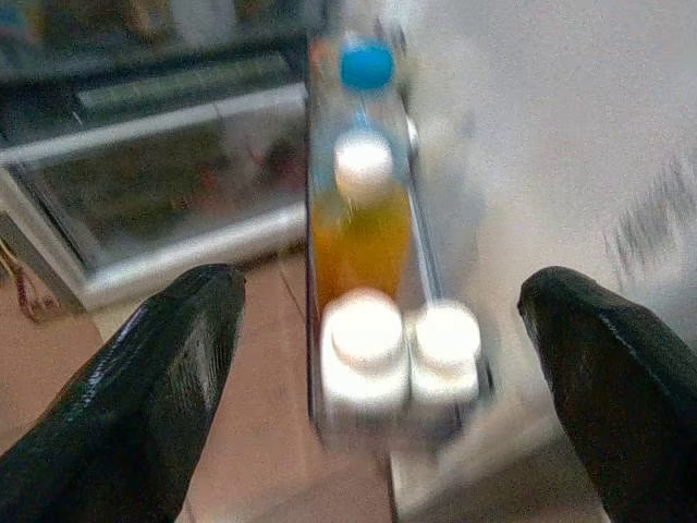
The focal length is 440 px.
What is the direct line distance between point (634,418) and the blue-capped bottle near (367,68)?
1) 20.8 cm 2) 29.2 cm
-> 1
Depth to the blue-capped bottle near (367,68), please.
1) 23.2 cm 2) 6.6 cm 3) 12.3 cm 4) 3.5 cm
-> 1
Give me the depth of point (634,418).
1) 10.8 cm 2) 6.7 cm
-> 2
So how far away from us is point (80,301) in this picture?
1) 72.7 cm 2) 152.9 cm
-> 1
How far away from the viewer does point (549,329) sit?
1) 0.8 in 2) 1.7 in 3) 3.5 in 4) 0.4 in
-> 3
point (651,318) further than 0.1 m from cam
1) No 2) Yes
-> 1
